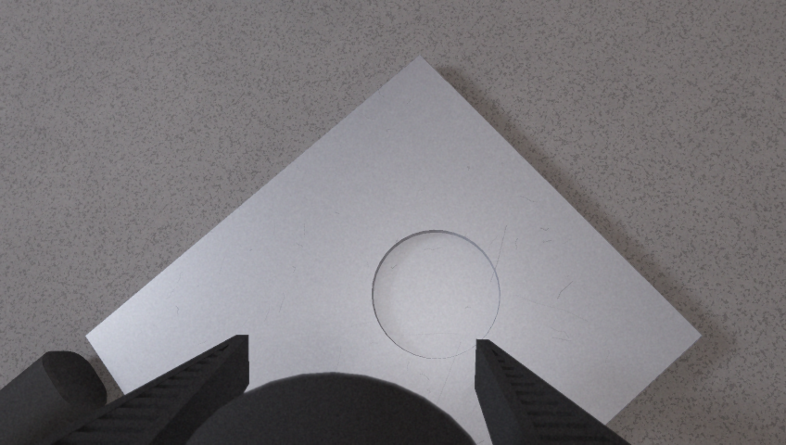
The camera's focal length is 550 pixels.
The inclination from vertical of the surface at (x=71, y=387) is 0 deg.
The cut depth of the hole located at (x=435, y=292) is 0.2 in.
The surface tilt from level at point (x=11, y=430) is 5 deg.
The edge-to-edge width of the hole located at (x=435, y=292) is 1.9 in.
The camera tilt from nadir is 14 deg.
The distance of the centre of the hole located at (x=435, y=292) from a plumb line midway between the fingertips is 1.3 in.
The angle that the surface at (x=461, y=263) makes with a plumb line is 90 deg.
